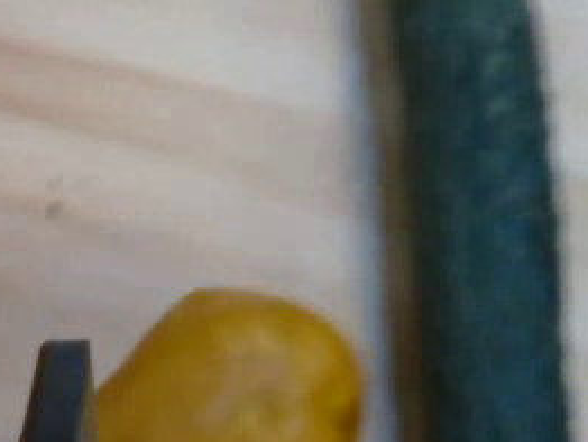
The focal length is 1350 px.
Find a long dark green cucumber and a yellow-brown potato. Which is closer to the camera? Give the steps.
Long dark green cucumber: pixel (465, 41), depth ≈ 34.8 cm
Yellow-brown potato: pixel (227, 422), depth ≈ 28.4 cm
Comparison: 28.4 < 34.8
Answer: yellow-brown potato
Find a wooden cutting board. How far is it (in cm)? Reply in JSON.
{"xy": [102, 111], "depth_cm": 39.1}
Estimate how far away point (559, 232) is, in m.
0.338
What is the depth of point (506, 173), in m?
0.333
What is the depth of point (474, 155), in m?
0.336
